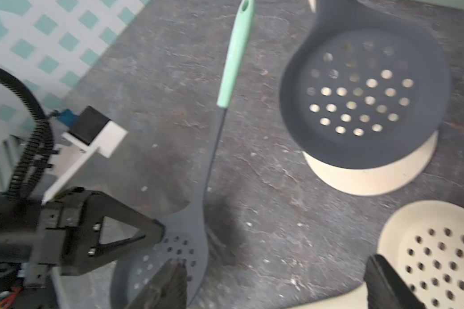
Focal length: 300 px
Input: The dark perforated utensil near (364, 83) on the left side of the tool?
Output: Nope
